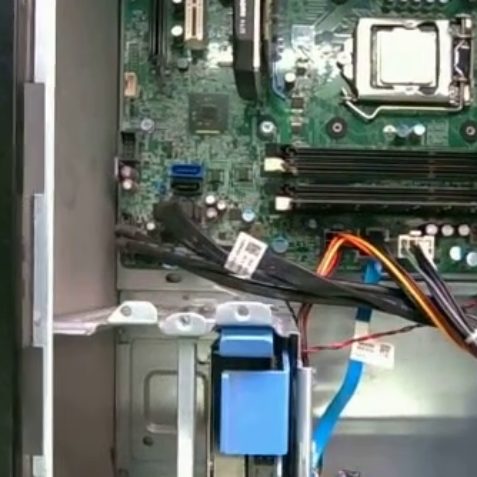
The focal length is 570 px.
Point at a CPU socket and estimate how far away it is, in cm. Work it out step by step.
Location: (400, 60)
Opposite edges: (342, 62), (469, 62)
Size in the image = 469 − 342 = 127 px
Actual size ≈ 7.0 cm
Depth = focal length × actual size / size in the image = 570 × 7.0 / 127 = 31.4 cm
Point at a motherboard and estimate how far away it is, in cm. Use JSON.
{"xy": [323, 87], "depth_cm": 31.2}
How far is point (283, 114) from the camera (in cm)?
31.2
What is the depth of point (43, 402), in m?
0.16
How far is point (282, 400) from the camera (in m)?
0.18
